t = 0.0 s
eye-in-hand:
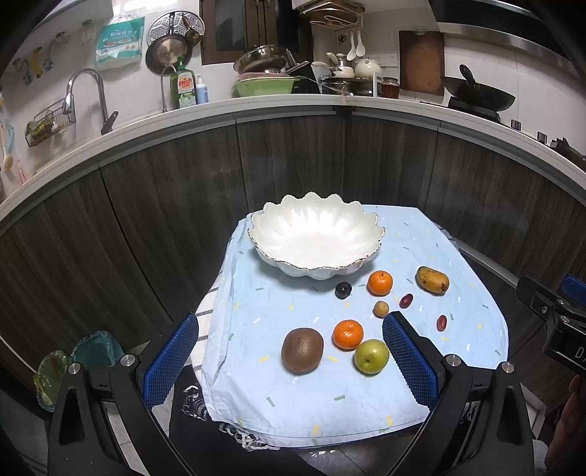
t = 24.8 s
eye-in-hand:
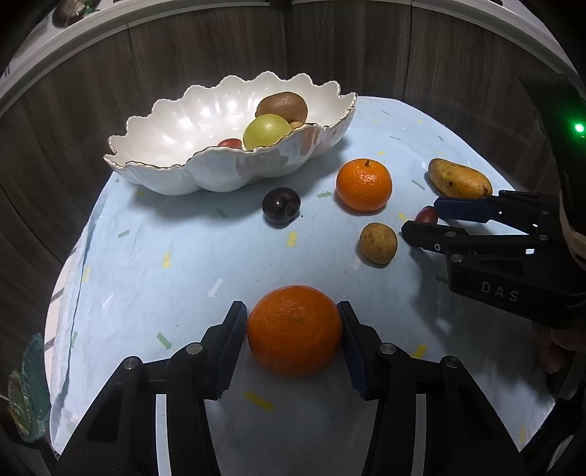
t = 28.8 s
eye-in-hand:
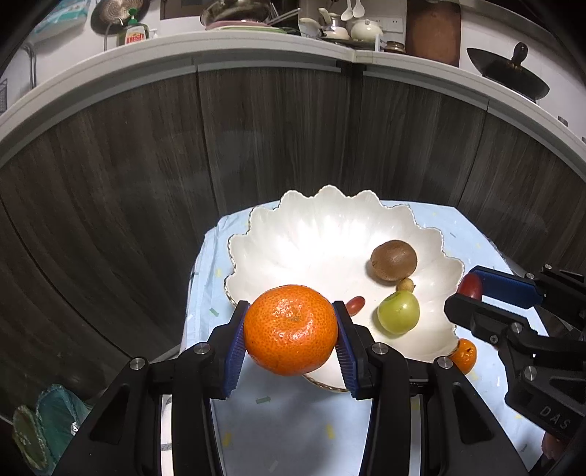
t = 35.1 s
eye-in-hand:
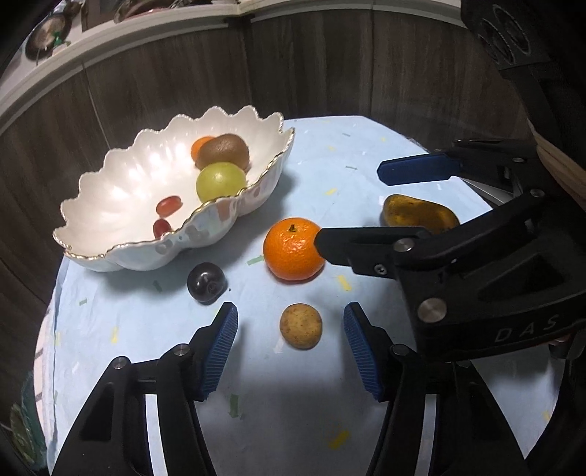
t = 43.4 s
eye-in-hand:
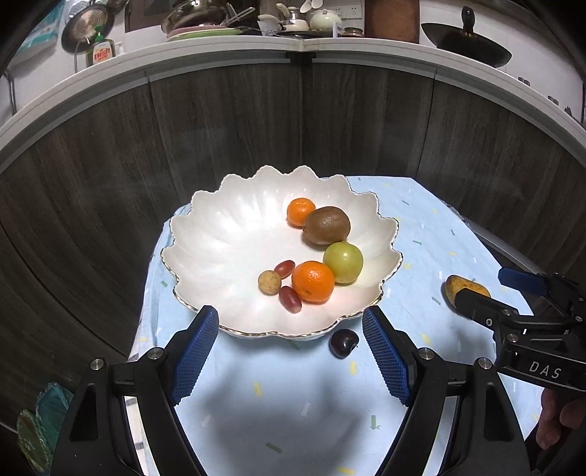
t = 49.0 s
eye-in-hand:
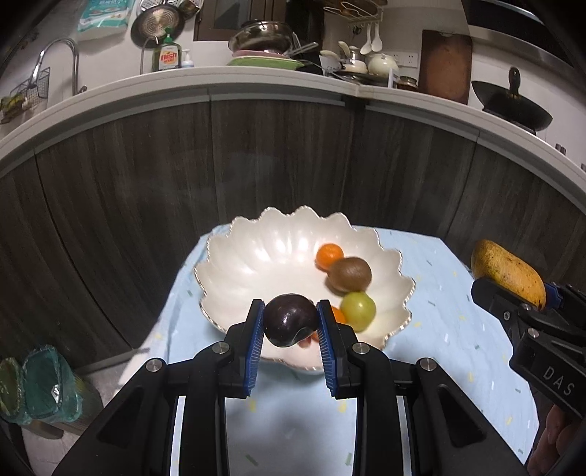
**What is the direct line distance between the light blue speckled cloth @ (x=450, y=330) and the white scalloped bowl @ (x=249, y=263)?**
33.8cm

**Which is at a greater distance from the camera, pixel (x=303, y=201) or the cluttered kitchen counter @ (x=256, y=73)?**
pixel (x=303, y=201)

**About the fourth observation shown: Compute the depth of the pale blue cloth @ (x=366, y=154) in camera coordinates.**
28.6cm

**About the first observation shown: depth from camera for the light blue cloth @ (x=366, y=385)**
25.2cm

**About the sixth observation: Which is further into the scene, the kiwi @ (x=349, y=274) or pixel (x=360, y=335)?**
the kiwi @ (x=349, y=274)

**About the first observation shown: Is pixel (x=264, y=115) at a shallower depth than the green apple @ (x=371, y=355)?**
no

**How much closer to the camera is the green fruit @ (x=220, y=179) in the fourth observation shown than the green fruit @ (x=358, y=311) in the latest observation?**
6.9cm

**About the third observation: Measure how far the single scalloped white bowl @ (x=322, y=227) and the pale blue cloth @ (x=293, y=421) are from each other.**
25.9cm

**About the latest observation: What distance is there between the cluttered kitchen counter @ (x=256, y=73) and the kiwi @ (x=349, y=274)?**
43.7cm

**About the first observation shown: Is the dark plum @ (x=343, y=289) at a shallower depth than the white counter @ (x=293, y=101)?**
yes

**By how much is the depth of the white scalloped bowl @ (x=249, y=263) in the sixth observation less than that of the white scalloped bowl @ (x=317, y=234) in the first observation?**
19.1cm

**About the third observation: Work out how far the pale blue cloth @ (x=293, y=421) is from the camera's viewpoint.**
16.5cm

